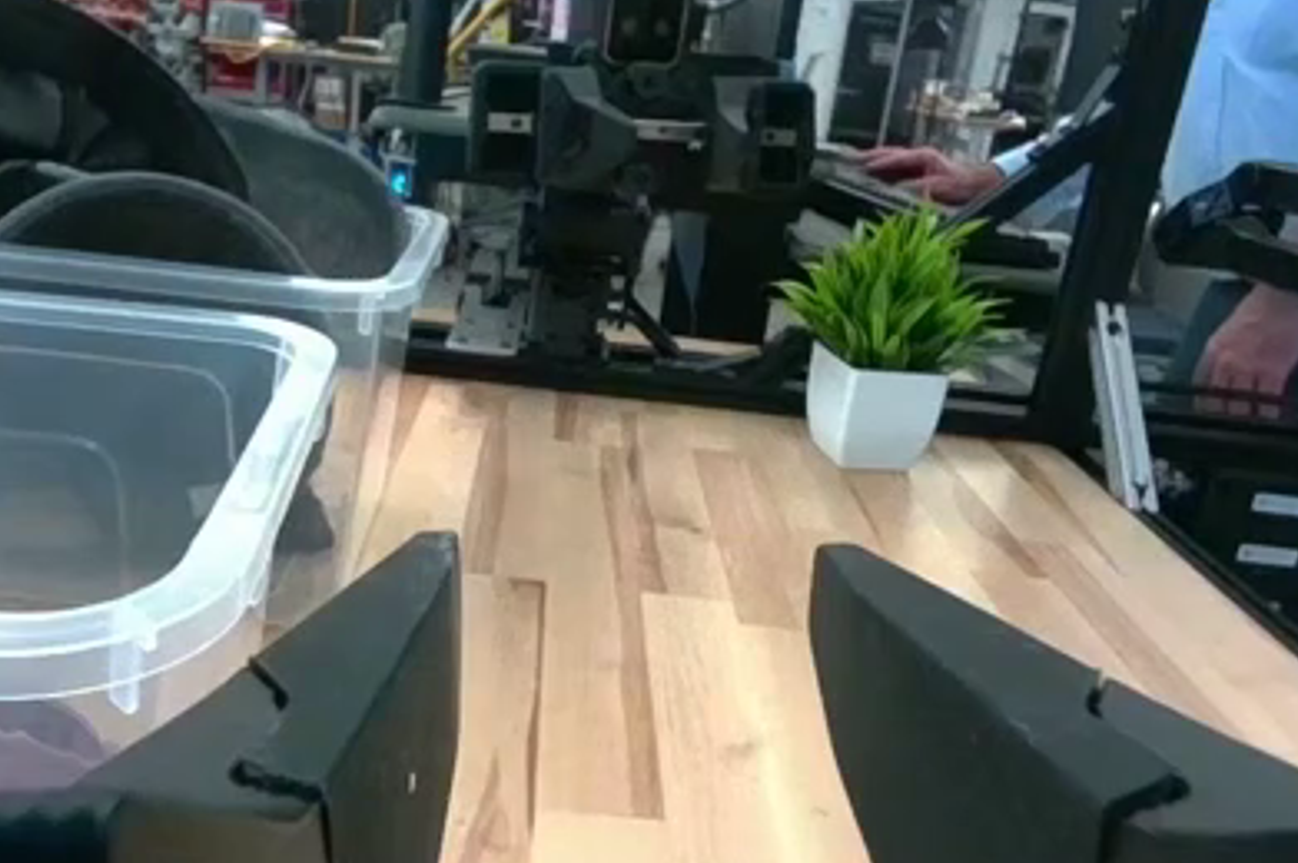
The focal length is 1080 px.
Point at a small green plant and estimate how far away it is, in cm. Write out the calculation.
Position in the image: (888, 303)
Endpoints: (808, 327), (963, 280)
Span in the image = sqrt((963 - 808)**2 + (327 - 280)**2) = 162 px
Real span ~ 9.6 cm
Depth = focal length * real span / span in the image = 1080 * 9.6 / 162 = 64.0 cm
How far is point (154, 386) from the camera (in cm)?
36.2
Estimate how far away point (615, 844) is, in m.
0.329
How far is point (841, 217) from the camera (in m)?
1.078
